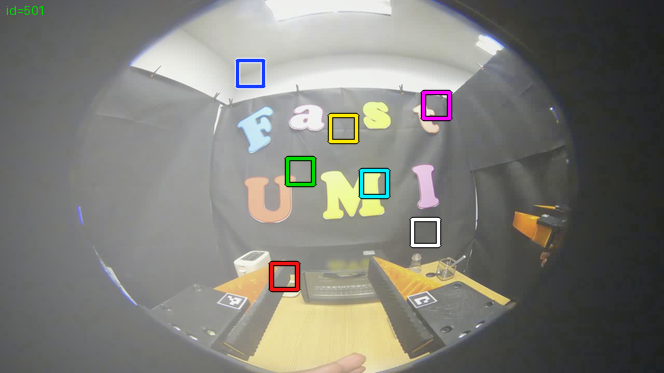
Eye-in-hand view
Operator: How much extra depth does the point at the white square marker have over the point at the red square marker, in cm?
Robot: roughly 70.6 cm
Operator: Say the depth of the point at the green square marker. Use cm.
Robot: roughly 92.1 cm
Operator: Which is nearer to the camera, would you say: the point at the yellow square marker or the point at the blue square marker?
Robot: the point at the yellow square marker
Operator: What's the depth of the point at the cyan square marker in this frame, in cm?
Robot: roughly 90.0 cm
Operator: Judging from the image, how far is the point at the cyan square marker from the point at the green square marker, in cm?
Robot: roughly 42.6 cm
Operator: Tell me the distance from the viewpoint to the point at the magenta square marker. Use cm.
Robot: roughly 91.5 cm
